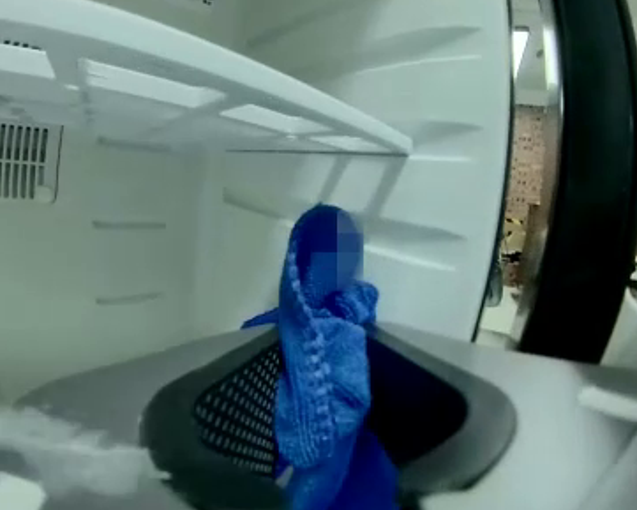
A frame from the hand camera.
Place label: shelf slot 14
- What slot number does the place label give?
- Slot 14
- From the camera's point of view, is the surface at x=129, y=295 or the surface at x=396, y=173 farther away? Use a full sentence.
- Of the surface at x=396, y=173 and the surface at x=129, y=295, the more distant from the viewpoint is the surface at x=129, y=295.
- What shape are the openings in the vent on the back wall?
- Narrow vertical slots
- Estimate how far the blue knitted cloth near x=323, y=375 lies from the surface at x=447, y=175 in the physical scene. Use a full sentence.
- From the surface at x=447, y=175 to the blue knitted cloth near x=323, y=375 it is 8.1 centimeters.
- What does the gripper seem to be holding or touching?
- A bunched blue cloth
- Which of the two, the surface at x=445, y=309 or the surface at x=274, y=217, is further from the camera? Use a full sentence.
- In this photo, of the surface at x=445, y=309 and the surface at x=274, y=217, the more distant one is the surface at x=274, y=217.
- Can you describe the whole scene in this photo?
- The camera looks into a pale, mostly empty compartment that resembles the inside of a refrigerator, with a shelf above and a vent on the back wall. A bunched blue cloth is in front of a dark, basket-like piece with a mesh side. On the right, past a dark vertical edge, part of a room is visible.
